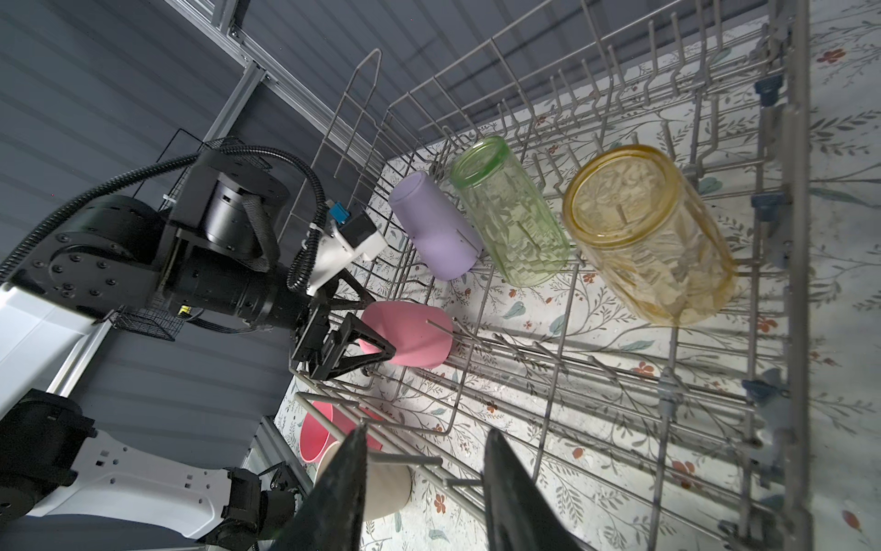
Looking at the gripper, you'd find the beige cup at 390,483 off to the left in this shot.
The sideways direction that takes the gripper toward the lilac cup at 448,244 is right.
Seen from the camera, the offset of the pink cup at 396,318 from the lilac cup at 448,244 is 0.063 metres left, 0.084 metres down and 0.035 metres back.
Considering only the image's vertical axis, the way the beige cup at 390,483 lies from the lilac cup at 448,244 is down.
